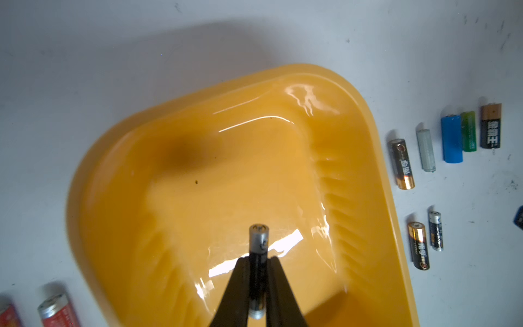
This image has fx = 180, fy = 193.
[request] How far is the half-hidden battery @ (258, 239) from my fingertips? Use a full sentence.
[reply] The distance separating the half-hidden battery @ (258, 239) from the fingertips is 1.9cm.
